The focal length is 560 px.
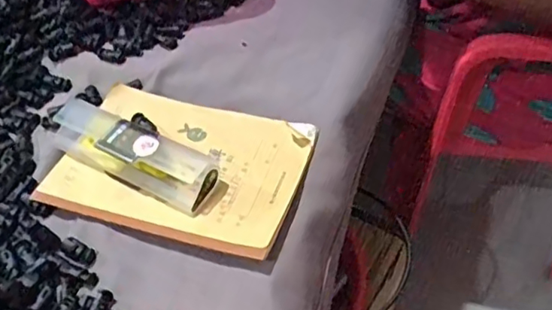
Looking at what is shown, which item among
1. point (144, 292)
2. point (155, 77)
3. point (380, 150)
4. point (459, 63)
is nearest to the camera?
point (144, 292)

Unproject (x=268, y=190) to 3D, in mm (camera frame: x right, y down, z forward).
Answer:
(-7, 29, 459)

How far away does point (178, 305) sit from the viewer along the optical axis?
1.323ft

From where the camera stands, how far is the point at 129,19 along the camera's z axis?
59.5cm

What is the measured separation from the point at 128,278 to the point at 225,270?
73 mm

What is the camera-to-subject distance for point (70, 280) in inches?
16.33

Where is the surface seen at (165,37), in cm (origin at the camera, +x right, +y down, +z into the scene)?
(-11.7, -12.5, 59.0)

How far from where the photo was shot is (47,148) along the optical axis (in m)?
0.505

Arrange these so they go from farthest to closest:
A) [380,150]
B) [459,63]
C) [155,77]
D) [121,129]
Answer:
[380,150] → [459,63] → [155,77] → [121,129]

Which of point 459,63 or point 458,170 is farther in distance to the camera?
point 458,170

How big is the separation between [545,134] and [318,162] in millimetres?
450

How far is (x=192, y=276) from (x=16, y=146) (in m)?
0.224

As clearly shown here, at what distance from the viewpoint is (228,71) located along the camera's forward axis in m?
0.558

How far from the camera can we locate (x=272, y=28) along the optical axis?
1.954 feet

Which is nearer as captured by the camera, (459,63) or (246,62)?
(246,62)

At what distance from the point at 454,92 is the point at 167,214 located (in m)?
0.440

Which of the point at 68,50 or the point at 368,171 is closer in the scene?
the point at 68,50

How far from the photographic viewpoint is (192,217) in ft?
1.463

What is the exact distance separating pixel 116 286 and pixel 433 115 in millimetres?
515

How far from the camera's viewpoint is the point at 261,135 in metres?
0.502

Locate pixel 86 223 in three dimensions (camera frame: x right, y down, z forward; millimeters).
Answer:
(-153, 55, 452)

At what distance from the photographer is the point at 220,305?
405mm

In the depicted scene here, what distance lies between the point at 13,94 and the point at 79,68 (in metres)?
0.068
